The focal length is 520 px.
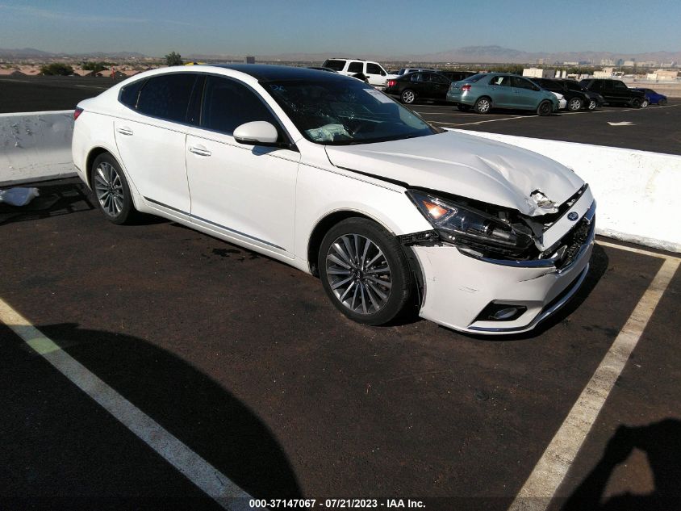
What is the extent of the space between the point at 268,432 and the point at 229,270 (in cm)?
214

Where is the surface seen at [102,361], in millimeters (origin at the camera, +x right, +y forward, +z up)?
(-1451, 3151, -645)

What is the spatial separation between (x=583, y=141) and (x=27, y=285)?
13.9 m

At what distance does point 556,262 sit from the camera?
3.19m

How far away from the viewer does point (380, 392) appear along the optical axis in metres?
2.96

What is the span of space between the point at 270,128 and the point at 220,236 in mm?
1191

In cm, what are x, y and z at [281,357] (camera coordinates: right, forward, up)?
(-38, 327, -64)

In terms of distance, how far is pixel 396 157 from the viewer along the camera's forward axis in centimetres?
348

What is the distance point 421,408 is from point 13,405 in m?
2.17

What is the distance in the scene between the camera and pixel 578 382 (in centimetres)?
312

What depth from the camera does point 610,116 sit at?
73.9ft

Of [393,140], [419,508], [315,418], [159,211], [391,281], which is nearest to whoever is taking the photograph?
[419,508]

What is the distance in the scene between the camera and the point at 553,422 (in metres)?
2.77

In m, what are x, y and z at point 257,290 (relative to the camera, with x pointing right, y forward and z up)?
(-0.67, 4.18, -0.28)

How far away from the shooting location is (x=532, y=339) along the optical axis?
3.59 meters

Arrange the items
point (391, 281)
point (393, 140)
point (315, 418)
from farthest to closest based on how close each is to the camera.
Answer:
point (393, 140) > point (391, 281) > point (315, 418)

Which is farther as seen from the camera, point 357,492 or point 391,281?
point 391,281

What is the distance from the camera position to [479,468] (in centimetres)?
244

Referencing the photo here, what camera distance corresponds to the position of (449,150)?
381 cm

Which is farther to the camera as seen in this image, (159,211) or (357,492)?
(159,211)

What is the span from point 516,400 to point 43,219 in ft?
17.5

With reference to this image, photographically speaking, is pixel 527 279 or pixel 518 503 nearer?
pixel 518 503

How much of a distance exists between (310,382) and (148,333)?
122 centimetres
